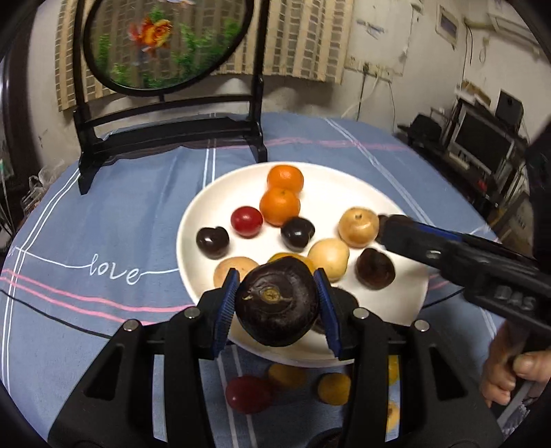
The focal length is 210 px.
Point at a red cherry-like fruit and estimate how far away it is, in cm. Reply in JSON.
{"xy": [246, 221], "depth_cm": 20.9}
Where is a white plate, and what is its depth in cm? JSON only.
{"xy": [344, 179], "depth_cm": 28.8}
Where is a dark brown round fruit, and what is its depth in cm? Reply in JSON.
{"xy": [277, 307], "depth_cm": 9.5}
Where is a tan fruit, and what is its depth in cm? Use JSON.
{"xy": [358, 227], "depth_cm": 20.9}
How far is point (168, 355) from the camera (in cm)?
5.1
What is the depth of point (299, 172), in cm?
25.7
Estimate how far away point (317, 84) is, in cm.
91.2
